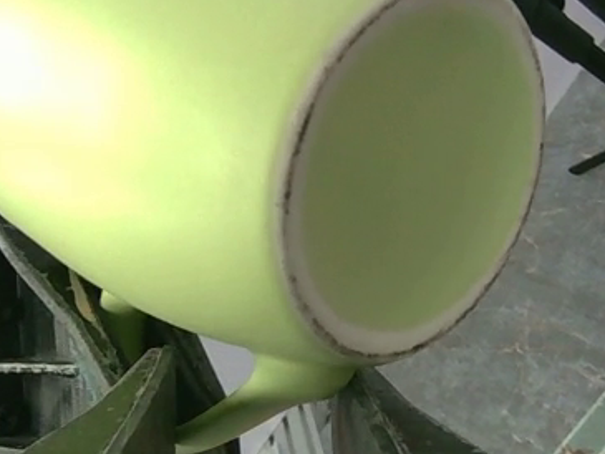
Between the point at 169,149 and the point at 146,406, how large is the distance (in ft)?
0.13

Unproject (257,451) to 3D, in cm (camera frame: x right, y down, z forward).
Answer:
(-5.4, 26.9, 83.9)

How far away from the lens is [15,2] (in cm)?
11.7

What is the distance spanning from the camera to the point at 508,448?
1.622ft

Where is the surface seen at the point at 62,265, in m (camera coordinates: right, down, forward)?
(-0.059, 0.010, 0.172)

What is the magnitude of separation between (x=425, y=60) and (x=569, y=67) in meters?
0.64

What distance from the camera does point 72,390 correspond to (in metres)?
0.18

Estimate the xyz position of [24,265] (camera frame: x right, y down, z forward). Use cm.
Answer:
(-6.9, 1.0, 17.4)

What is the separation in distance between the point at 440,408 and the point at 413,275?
0.51 meters

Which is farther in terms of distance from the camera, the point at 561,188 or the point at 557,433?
the point at 561,188

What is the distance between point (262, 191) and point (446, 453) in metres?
0.04

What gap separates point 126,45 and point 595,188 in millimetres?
520

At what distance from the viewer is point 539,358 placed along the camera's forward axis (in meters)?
0.51

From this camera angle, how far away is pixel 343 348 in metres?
0.10

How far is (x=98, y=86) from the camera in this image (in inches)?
3.96

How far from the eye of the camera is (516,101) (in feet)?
0.34

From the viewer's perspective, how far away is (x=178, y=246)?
9.6cm

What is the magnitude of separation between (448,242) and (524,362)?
1.482ft

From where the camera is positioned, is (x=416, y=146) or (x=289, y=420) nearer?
(x=416, y=146)

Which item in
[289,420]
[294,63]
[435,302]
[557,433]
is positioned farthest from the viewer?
[289,420]

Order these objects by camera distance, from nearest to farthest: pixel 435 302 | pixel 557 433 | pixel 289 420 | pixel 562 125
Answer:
pixel 435 302
pixel 557 433
pixel 562 125
pixel 289 420

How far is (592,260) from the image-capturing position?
1.699 ft

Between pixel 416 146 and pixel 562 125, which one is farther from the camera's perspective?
pixel 562 125
